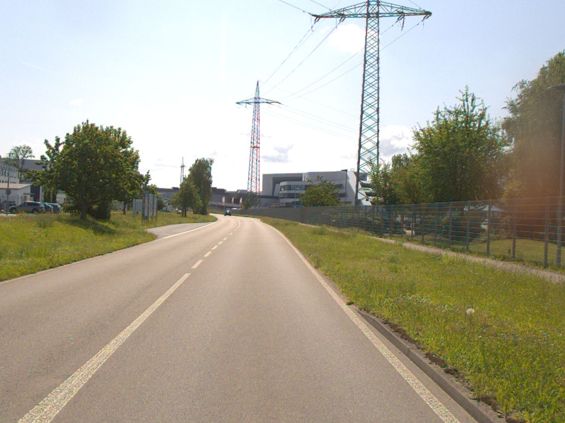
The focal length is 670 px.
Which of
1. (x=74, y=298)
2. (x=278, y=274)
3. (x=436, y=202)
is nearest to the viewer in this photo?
(x=74, y=298)

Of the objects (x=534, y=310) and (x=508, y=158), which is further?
(x=508, y=158)

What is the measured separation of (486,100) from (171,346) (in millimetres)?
32307

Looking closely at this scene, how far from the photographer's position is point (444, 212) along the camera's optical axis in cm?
3166

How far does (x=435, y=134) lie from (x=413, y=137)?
6.13 ft

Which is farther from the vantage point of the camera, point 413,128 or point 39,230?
point 413,128

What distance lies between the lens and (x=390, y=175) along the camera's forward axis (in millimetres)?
48968

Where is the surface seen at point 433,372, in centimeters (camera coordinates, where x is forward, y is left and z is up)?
(667, -147, -149)

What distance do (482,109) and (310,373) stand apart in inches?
1312

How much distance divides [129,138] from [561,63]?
32615mm

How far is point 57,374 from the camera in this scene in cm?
612

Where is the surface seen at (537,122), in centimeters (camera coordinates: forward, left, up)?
(3029, -1117, 373)

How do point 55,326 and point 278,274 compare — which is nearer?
point 55,326

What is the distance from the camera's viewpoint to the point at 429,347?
7082 millimetres

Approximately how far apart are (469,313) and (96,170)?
3220 cm

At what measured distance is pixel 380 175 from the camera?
161 ft

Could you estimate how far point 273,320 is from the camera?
9546 millimetres

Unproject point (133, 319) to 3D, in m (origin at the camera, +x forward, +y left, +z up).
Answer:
(9.51, 2.13, -1.46)

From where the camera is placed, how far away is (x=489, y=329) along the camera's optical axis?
7808 mm

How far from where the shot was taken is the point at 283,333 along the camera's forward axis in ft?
28.2

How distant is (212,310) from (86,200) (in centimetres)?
2953

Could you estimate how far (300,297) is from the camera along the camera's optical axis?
1248 cm

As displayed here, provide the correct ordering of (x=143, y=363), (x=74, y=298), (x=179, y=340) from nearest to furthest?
(x=143, y=363) → (x=179, y=340) → (x=74, y=298)
